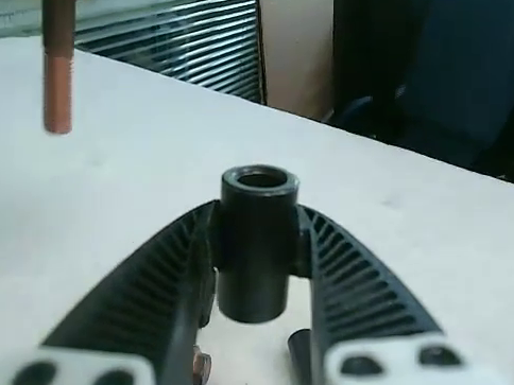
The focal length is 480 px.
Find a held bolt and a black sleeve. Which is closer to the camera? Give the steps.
Held bolt: at (58, 67), depth ≈ 15.8 cm
Black sleeve: at (257, 242), depth ≈ 11.7 cm
Depths: 11.7 < 15.8
Answer: black sleeve
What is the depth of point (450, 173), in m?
0.476
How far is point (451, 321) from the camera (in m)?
0.302
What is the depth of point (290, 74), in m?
1.350
